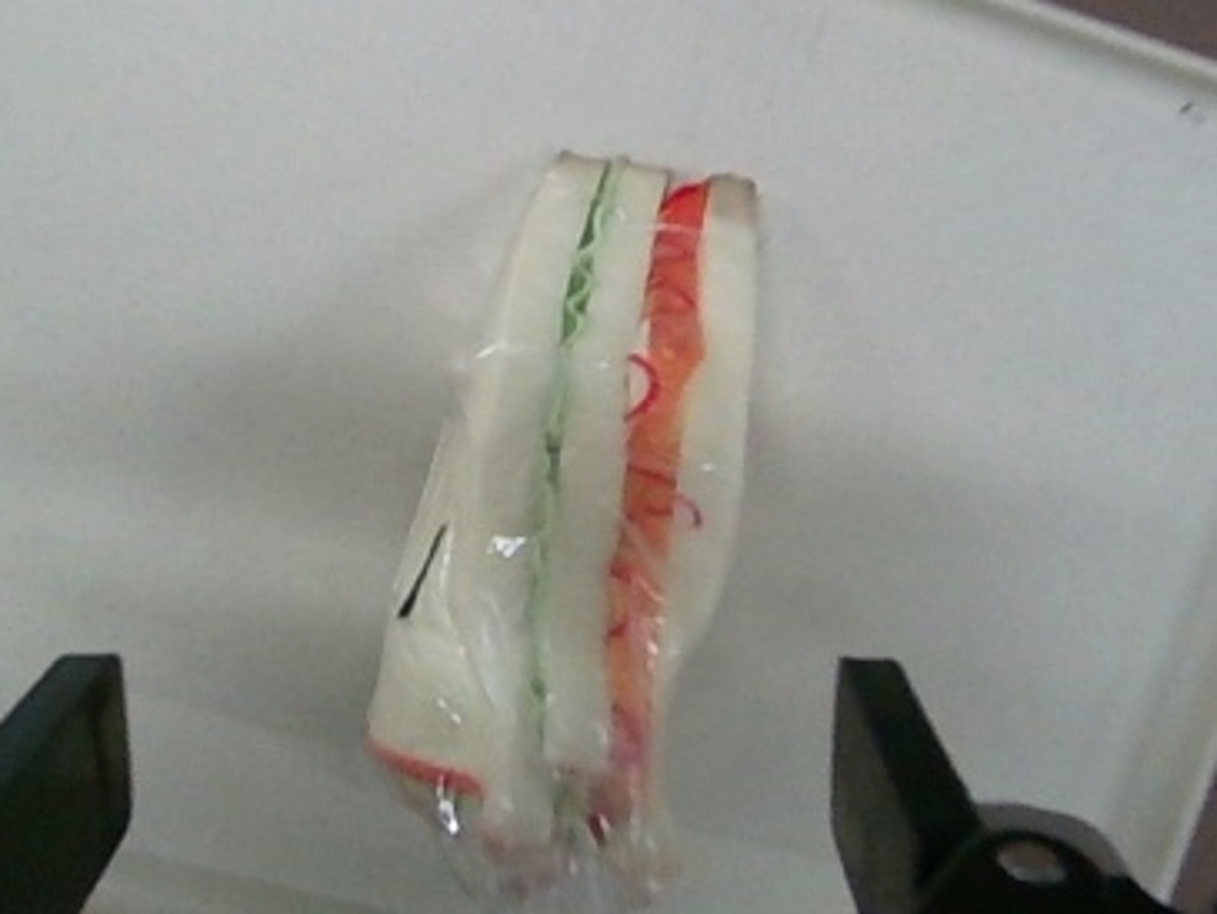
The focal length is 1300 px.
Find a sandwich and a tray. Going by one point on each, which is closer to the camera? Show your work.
Sandwich: at (595, 492), depth ≈ 24.5 cm
Tray: at (11, 121), depth ≈ 27.7 cm
Compare the depths: 24.5 < 27.7
Closer: sandwich
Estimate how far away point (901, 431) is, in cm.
30.1
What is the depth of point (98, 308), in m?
0.28
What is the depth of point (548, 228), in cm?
27.2
